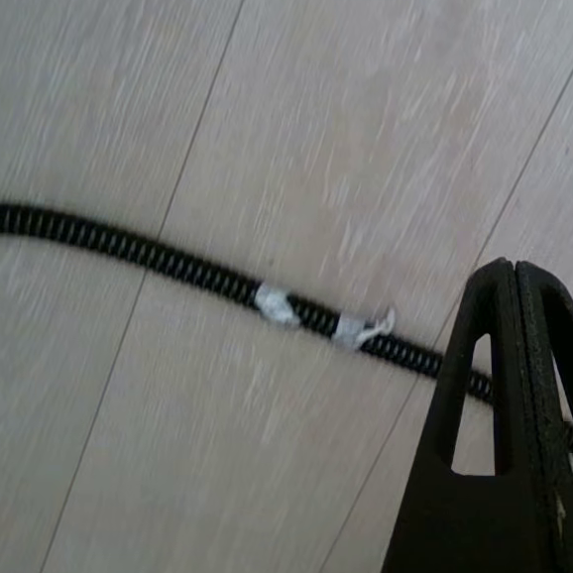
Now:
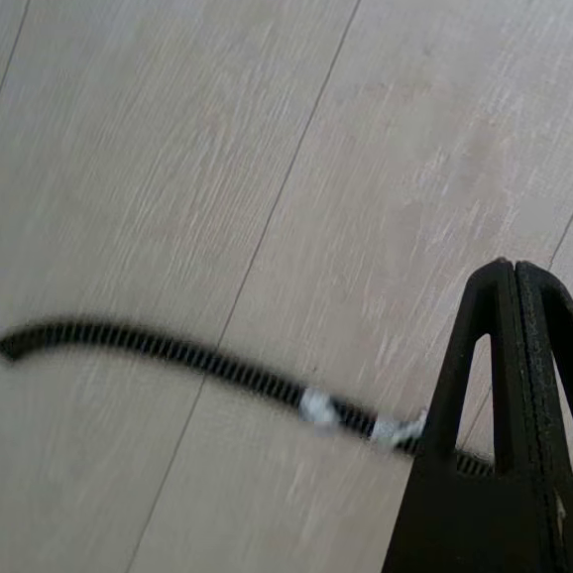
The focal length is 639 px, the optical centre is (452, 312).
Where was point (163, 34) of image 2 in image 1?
out of view
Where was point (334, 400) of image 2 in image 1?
[293, 297]
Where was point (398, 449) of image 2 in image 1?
[363, 350]
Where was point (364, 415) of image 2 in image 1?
[326, 314]
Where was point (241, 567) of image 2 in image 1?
[197, 472]
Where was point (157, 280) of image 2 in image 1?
[81, 157]
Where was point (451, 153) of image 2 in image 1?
[425, 12]
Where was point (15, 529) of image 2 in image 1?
out of view
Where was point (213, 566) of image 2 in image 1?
[167, 471]
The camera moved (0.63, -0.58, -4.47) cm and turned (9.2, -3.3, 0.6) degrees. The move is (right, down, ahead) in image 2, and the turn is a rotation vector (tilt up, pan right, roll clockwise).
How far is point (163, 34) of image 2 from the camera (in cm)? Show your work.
In image 1: out of view, so can't triangulate
Depth ~ 44.4 cm
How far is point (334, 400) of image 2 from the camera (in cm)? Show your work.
In image 1: (293, 297)
Lens distortion: small
With the camera's turn undone = (293, 297) rotated by (-9.2, 3.3, -0.6) degrees = (331, 401)
Shift in x = 331 - 334 = -3 px, too small to triangulate
Depth ~ 50.2 cm
